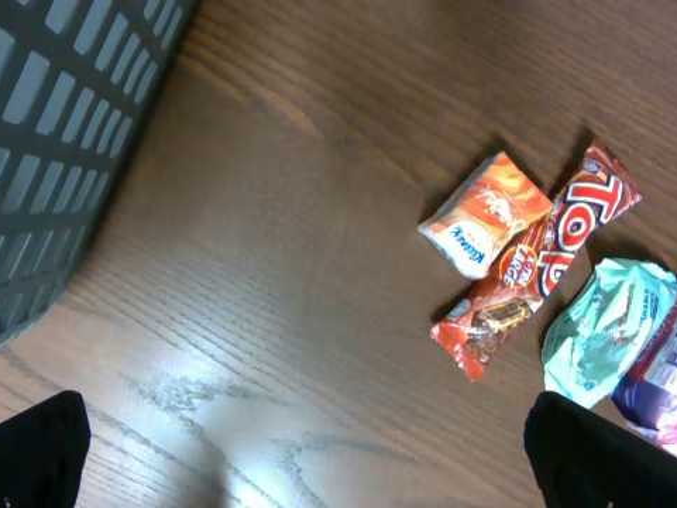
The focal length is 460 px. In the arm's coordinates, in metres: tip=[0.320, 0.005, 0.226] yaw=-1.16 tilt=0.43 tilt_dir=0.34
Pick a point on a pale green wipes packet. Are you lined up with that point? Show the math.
Pale green wipes packet: at (601, 332)
Spot straight below the gripper: (291, 292)
Gap right in the picture ≈ 0.208 m
Gap up in the picture ≈ -0.022 m
Picture right, in the arm's axes = (cos(yaw), sin(yaw)) = (cos(-1.16), sin(-1.16)) = (0.399, -0.917)
Picture up, in the arm's axes = (-sin(yaw), cos(yaw)) = (0.917, 0.399)
Move = gap right * picture right + gap up * picture up = 0.208 * (0.399, -0.917) + (-0.022) * (0.917, 0.399) = (0.063, -0.200) m
New position = tip + move = (0.320, 0.005) + (0.063, -0.200) = (0.383, -0.195) m
Length of the move = sqrt(0.063^2 + (-0.200)^2) = 0.210 m
Lined up (within 0.02 m)? 0.210 >= 0.02, so no
